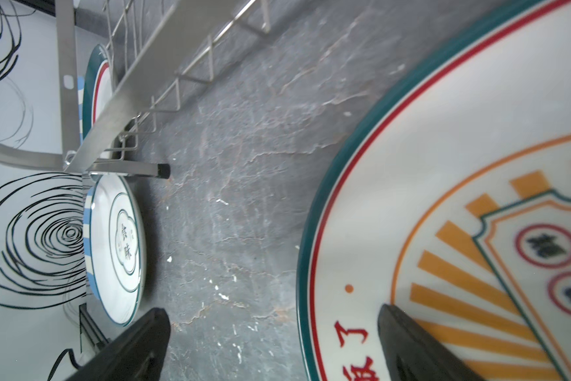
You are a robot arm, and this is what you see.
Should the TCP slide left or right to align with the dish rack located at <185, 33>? left
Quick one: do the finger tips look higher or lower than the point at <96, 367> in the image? higher
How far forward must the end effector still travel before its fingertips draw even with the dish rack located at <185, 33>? 0.017 m
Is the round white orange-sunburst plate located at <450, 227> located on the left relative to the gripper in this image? no
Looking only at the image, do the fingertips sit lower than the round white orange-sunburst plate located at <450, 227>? yes
